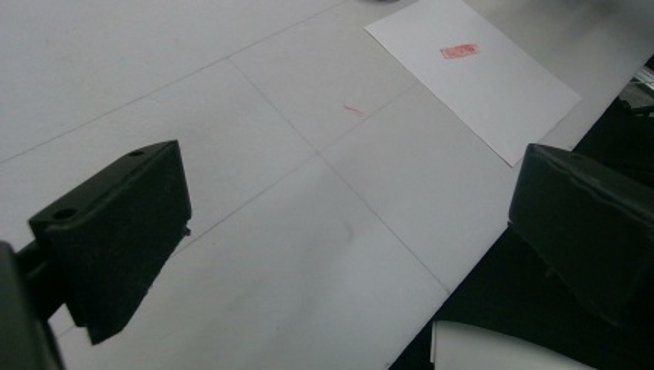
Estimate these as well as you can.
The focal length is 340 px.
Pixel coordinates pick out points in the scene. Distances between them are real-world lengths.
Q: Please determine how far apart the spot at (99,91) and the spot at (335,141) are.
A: 141 mm
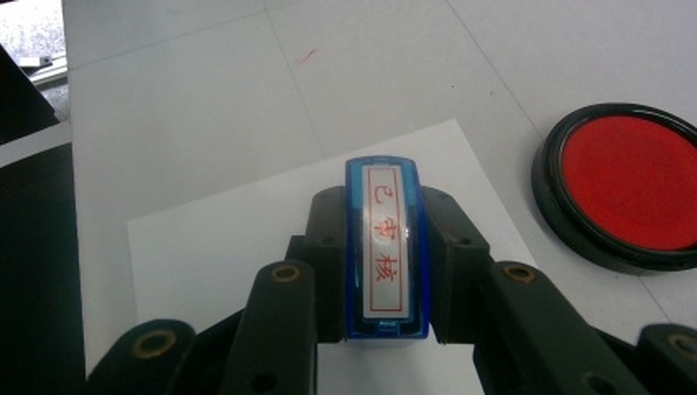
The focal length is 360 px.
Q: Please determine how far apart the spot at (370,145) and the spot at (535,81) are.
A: 85 mm
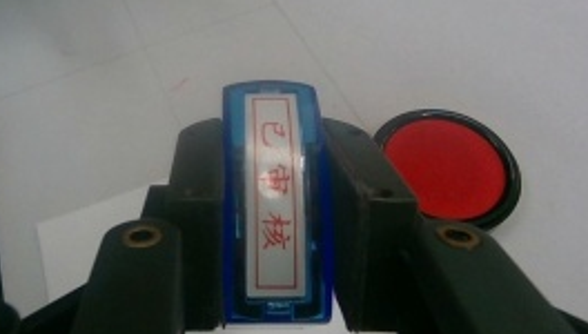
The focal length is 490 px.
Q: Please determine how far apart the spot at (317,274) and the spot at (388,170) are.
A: 23 mm
